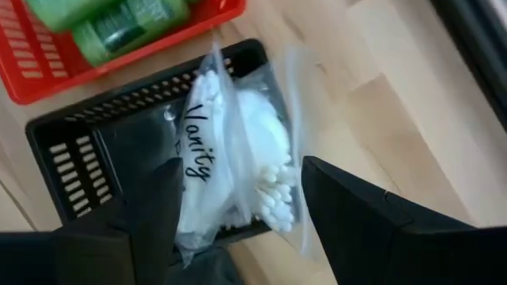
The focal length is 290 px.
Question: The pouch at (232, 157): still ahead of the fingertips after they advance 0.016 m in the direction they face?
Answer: yes

